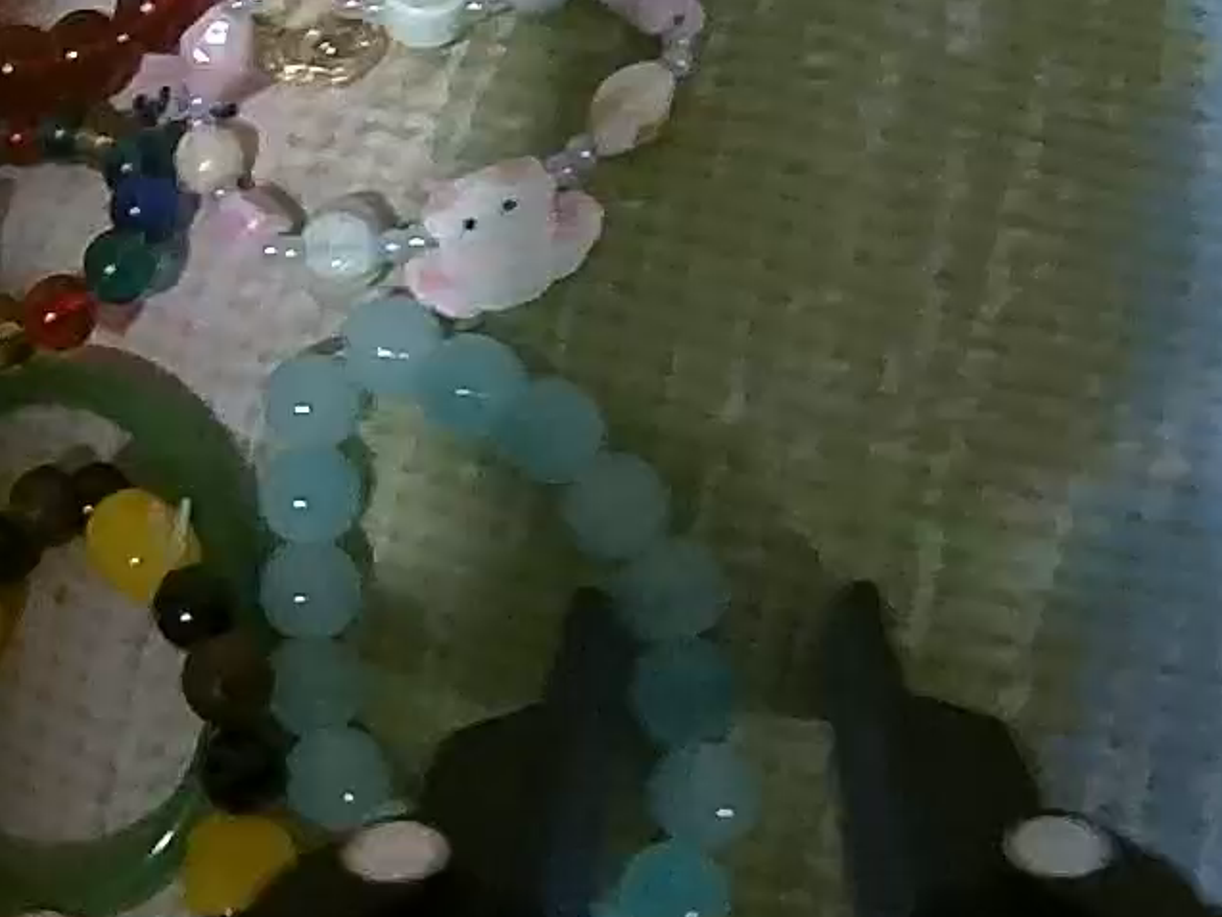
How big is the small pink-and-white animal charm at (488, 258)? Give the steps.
True size ~ 2.1 cm
Edges: (453, 319), (542, 167)
Size in pixels = sqrt((542 - 453)**2 + (319 - 167)**2) = 176 px
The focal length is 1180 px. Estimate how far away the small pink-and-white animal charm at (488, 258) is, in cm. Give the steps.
Distance = focal length * true size / size in pixels = 1180 * 2.1 / 176 = 14.1 cm
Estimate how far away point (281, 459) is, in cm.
13.2
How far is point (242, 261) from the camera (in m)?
0.142
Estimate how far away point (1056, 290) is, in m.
0.131
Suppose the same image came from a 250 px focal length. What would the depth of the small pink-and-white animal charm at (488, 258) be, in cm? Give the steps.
Distance = focal length * true size / size in pixels = 250 * 2.1 / 176 = 3.0 cm
